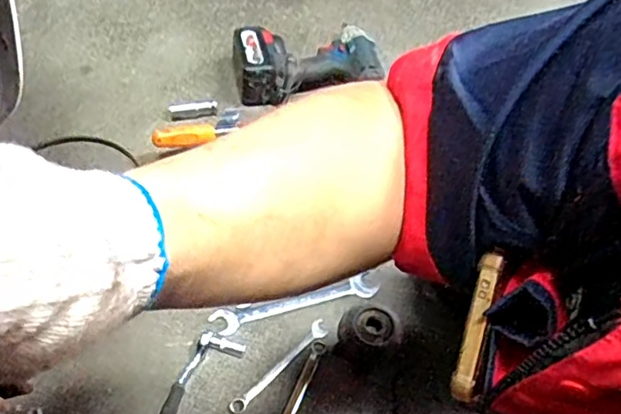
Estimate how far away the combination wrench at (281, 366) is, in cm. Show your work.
Opposite edges: (233, 413), (325, 326)
Physical span parallel to the image plane ≈ 17.6 cm
Apparent span = sqrt((325 - 233)^2 + (413 - 326)^2) = 127 px
Focal length ≈ 580 px
Distance from the camera = focal length * physical span / apparent span = 580 * 17.6 / 127 = 80.4 cm
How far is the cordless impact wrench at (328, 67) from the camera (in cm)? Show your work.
Opposite edges: (233, 67), (383, 67)
Physical span parallel to the image plane ≈ 26.0 cm
Apparent span = 383 - 233 = 150 px
Distance from the camera = focal length * physical span / apparent span = 580 * 26.0 / 150 = 100.5 cm
